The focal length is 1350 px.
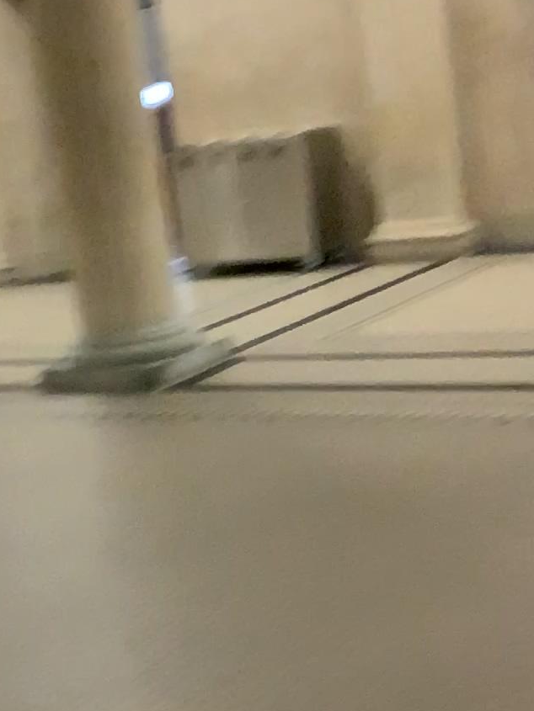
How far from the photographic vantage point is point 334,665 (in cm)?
324

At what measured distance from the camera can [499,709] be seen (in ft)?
9.55

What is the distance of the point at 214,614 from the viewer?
3.66m

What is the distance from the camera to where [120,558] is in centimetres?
424

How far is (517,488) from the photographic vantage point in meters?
4.42
